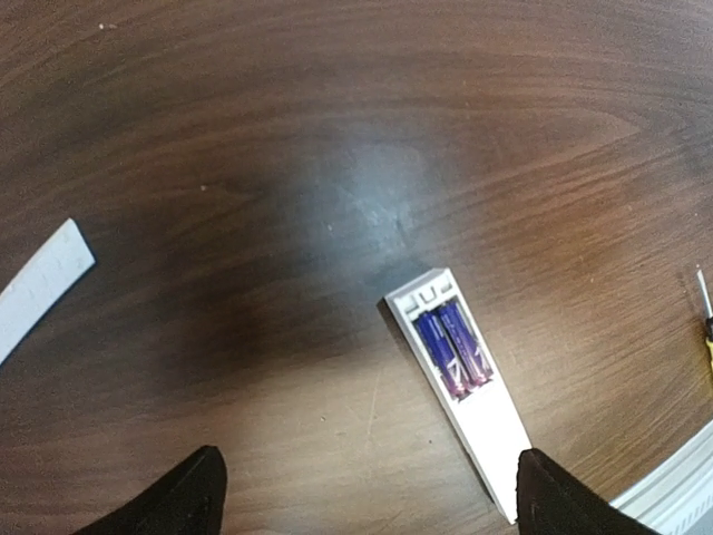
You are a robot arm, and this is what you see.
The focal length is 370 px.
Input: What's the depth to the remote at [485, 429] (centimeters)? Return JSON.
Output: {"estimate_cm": 17.0}
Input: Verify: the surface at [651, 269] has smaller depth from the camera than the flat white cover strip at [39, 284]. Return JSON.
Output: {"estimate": false}
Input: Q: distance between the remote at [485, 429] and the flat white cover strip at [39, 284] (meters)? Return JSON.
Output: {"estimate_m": 0.249}
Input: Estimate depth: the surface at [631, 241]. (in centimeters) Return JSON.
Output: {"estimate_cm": 20.9}
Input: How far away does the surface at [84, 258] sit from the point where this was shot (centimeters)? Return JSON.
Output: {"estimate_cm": 15.7}
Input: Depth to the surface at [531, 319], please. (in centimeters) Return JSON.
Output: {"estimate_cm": 19.6}
